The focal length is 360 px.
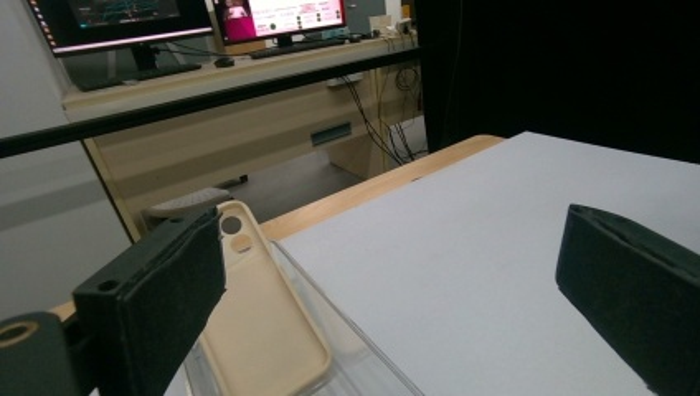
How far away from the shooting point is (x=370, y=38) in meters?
1.756

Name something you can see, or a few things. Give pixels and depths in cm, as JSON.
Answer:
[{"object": "tray", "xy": [352, 339], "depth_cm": 30.8}, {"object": "case", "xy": [260, 317], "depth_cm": 28.6}]

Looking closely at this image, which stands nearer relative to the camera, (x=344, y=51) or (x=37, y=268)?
(x=37, y=268)

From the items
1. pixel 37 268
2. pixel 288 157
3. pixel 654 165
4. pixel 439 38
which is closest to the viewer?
pixel 654 165

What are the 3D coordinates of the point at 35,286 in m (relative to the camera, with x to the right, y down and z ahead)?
(-1.066, 0.301, 1.200)

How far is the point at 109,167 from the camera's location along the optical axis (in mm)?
1240

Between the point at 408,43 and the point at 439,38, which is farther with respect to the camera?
the point at 408,43

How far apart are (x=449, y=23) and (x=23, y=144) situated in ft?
4.693

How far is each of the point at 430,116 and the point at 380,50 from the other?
1.260ft

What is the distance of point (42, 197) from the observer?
3.719 feet

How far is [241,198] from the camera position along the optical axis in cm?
206.7

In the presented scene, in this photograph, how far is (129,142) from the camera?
1244 mm

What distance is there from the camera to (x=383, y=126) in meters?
1.839

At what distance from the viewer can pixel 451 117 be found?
5.220 feet

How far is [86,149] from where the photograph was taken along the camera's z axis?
117.9 centimetres

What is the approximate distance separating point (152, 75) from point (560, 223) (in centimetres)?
157.1

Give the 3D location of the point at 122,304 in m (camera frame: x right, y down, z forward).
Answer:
(-0.036, 0.017, 0.057)

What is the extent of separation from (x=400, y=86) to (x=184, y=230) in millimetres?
1859
